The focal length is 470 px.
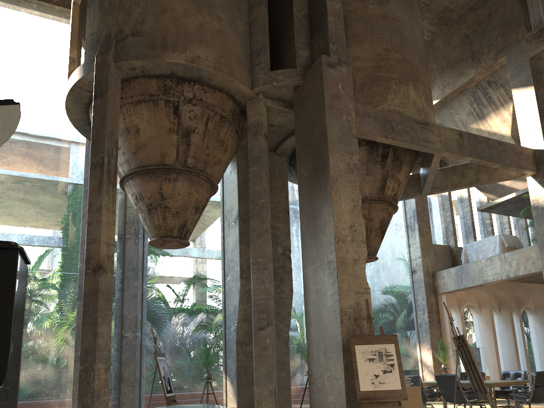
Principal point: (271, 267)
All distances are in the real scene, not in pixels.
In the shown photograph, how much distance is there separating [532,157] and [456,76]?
415 cm

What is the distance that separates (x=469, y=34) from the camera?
14.0m

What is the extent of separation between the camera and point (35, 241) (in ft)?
139

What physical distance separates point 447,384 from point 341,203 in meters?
4.50

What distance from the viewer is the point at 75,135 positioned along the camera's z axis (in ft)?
81.5

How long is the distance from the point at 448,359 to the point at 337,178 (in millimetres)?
8646

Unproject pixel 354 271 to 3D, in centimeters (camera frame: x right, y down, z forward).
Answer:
(133, 7, 750)

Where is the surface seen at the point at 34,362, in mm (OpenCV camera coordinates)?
(-18934, 7559, 37184)

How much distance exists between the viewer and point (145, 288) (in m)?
38.8

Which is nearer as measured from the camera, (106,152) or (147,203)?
(106,152)

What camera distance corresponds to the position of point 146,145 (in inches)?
342

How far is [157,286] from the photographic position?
2325 inches

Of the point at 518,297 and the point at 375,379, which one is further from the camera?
the point at 518,297

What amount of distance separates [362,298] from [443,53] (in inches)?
442

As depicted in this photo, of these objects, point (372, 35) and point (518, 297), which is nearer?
point (372, 35)

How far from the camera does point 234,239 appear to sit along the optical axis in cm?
1093

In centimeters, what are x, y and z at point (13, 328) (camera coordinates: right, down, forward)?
(-42, 10, 76)

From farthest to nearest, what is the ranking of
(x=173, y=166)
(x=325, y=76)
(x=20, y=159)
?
(x=20, y=159) > (x=173, y=166) > (x=325, y=76)

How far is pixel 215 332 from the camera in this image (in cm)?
4888

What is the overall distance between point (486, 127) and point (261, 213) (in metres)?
9.79

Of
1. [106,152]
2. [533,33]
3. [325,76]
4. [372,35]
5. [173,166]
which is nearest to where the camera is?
[106,152]

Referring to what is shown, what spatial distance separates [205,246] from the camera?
178ft

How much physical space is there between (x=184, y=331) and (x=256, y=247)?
36.0 m
